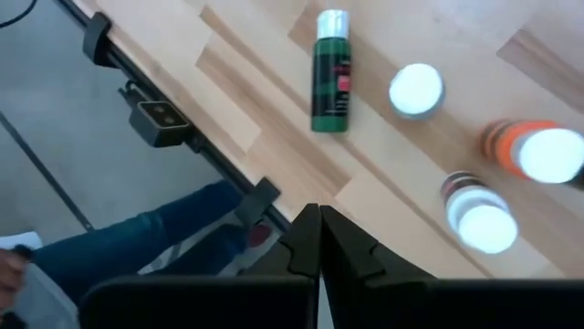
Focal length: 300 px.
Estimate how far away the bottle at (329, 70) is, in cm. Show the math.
Actual span ≈ 3.1 cm
Opposite edges: (313, 70), (350, 71)
Apparent span = sqrt((350 - 313)^2 + (71 - 70)^2) = 37 px
Distance = focal length * actual span / apparent span = 300 * 3.1 / 37 = 25.1 cm
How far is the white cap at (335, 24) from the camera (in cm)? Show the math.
Actual span ≈ 2.7 cm
Opposite edges: (318, 24), (349, 24)
Apparent span = 349 - 318 = 31 px
Distance = focal length * actual span / apparent span = 300 * 2.7 / 31 = 26.1 cm
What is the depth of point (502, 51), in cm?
22.2
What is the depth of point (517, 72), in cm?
22.0
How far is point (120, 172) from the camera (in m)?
1.608
